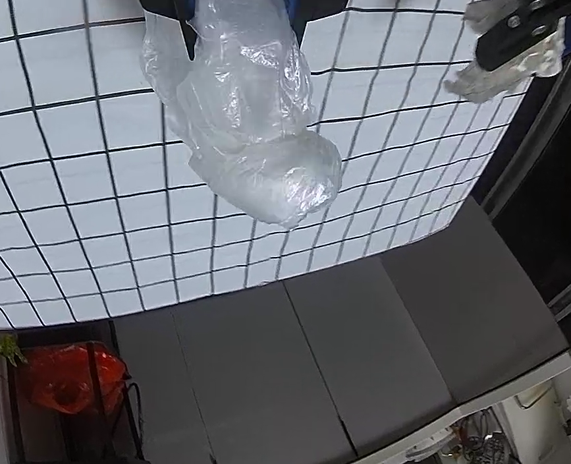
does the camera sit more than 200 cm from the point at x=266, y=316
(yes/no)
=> no
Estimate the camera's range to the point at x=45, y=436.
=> approximately 70.7 cm
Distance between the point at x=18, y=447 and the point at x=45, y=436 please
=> approximately 17.1 cm
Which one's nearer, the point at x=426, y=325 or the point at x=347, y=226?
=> the point at x=347, y=226
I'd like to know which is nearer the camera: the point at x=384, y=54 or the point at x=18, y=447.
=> the point at x=384, y=54
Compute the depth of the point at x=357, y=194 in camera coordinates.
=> approximately 40.7 cm
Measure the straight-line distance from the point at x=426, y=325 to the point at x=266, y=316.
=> approximately 49.4 cm
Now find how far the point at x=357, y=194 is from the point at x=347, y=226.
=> approximately 5.6 cm
